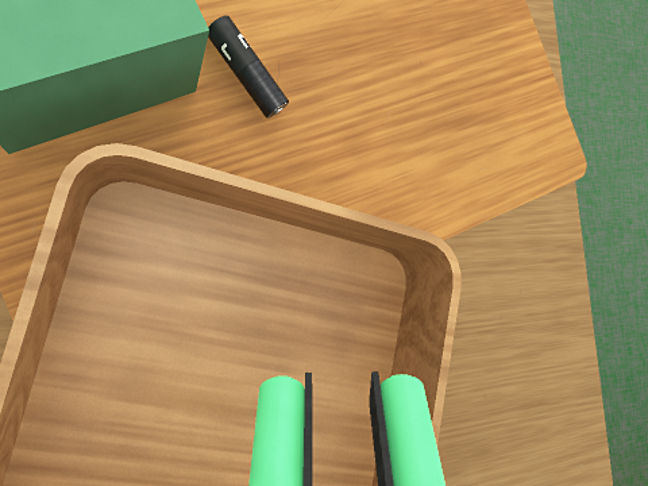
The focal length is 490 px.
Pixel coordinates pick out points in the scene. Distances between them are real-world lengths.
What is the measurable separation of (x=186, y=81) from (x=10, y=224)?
97 millimetres

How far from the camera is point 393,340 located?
257 millimetres

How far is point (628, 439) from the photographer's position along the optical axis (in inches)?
46.26

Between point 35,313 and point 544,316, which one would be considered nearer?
point 35,313

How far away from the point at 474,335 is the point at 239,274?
140 mm

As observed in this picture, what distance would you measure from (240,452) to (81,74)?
17.2 centimetres

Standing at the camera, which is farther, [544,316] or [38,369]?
[544,316]

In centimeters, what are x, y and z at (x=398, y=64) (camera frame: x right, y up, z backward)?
(4.3, 10.3, -28.0)

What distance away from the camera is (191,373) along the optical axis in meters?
0.222

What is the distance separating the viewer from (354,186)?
26.3cm

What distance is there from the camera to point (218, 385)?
0.740 ft

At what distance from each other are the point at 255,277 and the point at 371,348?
0.071 metres

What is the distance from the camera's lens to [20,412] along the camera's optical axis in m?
0.192

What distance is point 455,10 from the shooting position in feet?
0.977

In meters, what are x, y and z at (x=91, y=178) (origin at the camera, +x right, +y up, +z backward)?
(-0.092, 0.025, -0.194)

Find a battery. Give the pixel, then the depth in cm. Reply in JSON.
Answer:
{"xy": [247, 66], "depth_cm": 23.5}

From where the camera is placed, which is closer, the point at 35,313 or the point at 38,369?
the point at 35,313

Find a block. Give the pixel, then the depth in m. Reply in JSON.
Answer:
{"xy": [62, 60], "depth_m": 0.166}

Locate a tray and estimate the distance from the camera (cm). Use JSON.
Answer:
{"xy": [203, 326], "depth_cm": 22.6}

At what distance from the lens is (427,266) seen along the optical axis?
0.241m
